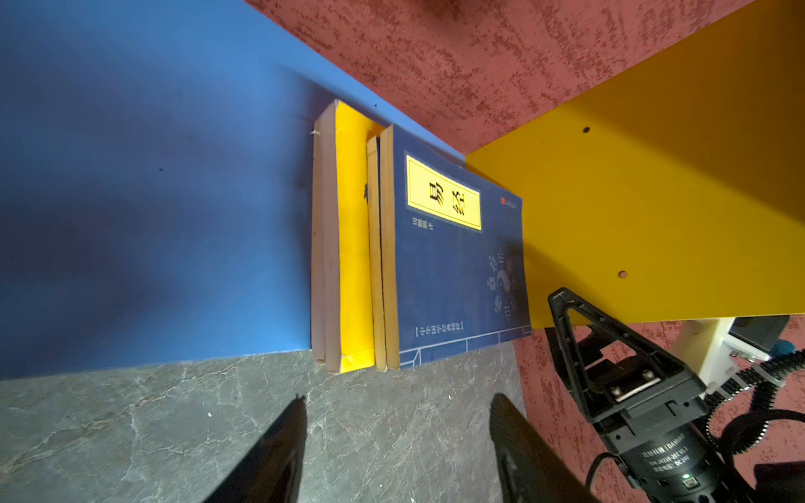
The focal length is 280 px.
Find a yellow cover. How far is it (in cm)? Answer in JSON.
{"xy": [356, 128], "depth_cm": 17.6}
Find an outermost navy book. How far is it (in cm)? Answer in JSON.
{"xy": [451, 221], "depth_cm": 19.8}
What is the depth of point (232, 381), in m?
0.25
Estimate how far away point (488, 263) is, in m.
0.23
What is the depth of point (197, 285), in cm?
13.0
